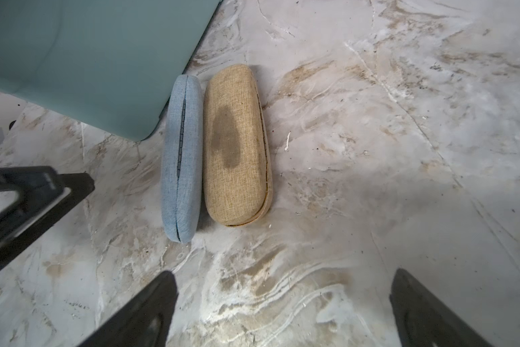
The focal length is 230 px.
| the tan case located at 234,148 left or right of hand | Left. |
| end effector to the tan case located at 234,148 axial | 5 inches. |
